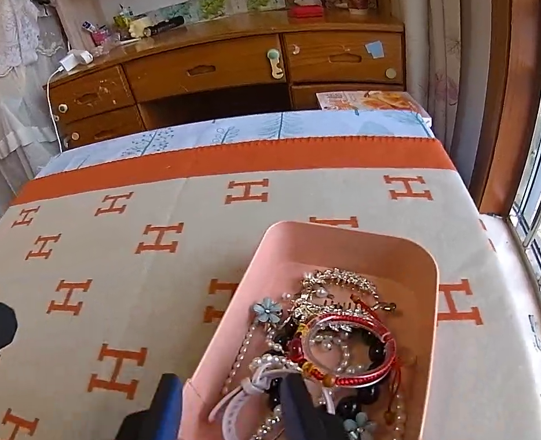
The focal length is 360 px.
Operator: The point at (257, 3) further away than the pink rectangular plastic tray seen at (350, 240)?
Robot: Yes
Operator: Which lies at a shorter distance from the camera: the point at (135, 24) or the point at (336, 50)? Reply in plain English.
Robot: Comparing the point at (135, 24) and the point at (336, 50), the smaller distance from the camera belongs to the point at (336, 50).
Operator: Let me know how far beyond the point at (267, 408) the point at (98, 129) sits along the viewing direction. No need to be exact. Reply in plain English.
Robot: From the camera, the point at (98, 129) is more distant than the point at (267, 408) by 0.95 m.
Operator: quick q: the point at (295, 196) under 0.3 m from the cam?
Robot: No
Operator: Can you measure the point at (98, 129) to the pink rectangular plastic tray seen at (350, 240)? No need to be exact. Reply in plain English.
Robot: The straight-line distance between the point at (98, 129) and the pink rectangular plastic tray seen at (350, 240) is 1.16 m.
